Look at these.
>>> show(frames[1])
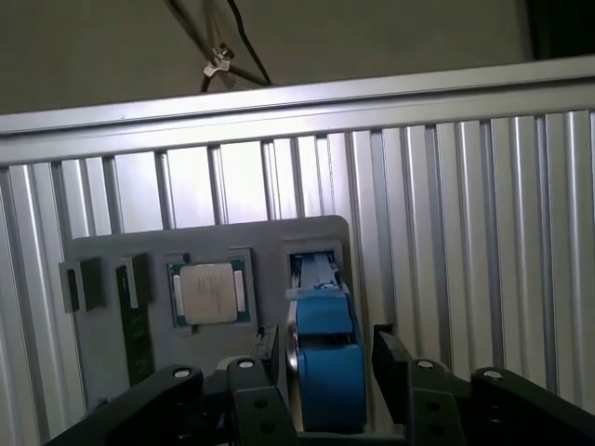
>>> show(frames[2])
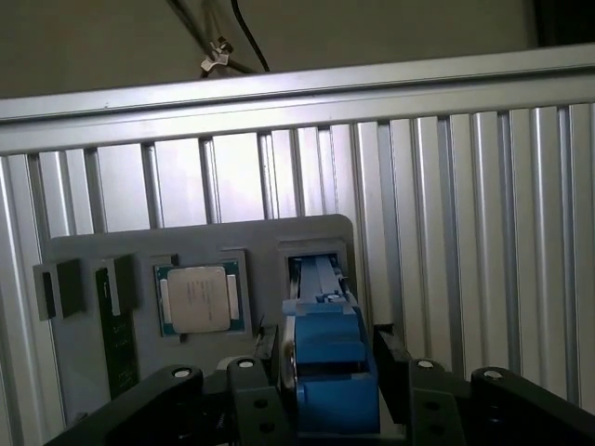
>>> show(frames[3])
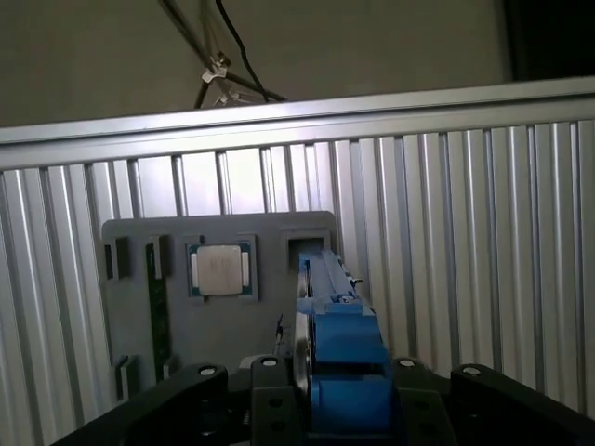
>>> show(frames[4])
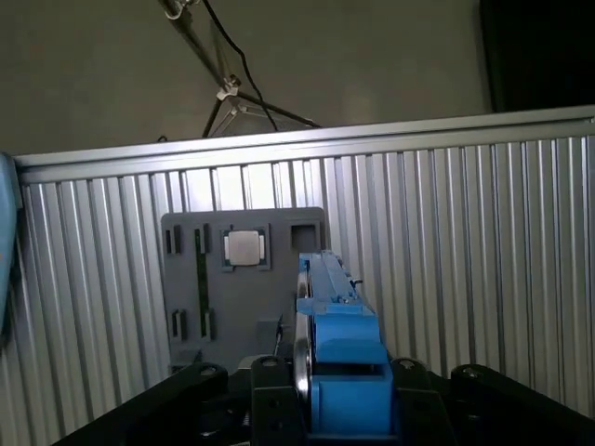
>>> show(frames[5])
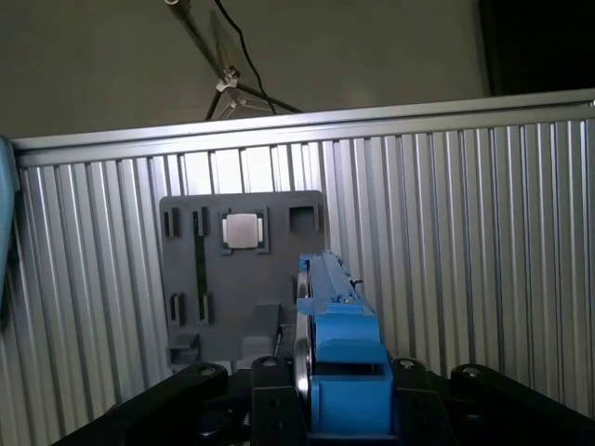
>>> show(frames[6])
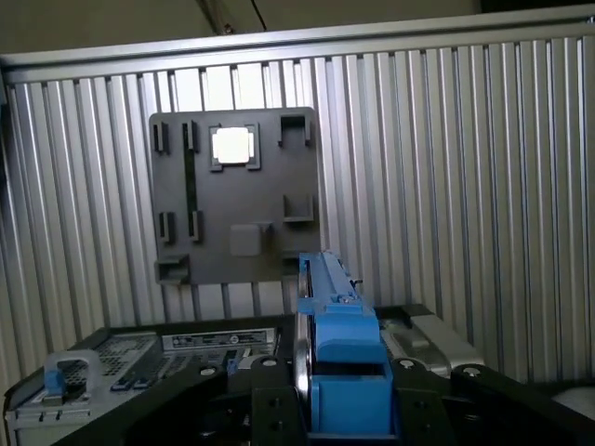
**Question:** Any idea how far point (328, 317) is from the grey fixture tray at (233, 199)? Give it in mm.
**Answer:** 357 mm.

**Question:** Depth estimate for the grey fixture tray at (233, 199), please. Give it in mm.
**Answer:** 457 mm.

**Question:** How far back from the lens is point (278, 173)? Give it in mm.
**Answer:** 455 mm.

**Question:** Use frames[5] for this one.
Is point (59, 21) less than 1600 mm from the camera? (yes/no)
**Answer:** Yes.

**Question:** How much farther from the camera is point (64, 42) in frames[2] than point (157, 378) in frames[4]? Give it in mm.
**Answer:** 486 mm.

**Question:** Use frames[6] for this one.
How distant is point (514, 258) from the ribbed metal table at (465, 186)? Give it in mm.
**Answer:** 115 mm.

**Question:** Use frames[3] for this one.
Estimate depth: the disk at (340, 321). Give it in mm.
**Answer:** 119 mm.

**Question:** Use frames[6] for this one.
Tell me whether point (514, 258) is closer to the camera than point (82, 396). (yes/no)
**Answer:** No.

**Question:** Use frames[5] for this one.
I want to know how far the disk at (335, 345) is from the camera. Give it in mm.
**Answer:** 111 mm.

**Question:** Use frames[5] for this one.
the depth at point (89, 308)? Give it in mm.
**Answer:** 471 mm.

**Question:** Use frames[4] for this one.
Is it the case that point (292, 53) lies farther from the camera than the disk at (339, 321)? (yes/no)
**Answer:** Yes.

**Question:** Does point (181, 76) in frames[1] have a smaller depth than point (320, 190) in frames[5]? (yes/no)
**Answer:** No.

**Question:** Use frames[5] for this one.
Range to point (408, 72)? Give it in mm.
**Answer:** 1172 mm.

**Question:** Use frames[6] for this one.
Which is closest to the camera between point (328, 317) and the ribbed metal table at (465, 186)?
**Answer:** Point (328, 317).

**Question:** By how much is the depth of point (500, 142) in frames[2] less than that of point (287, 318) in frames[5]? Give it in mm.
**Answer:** 220 mm.

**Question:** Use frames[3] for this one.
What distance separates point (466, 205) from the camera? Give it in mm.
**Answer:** 332 mm.

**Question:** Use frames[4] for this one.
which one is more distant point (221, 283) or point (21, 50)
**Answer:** Point (21, 50).

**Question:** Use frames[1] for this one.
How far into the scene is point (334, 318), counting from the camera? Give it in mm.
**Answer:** 132 mm.

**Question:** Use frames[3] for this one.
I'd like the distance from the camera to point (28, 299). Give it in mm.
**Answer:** 329 mm.

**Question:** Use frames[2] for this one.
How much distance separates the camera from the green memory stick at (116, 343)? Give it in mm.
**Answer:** 227 mm.

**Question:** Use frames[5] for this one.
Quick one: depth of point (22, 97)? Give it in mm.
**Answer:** 1190 mm.

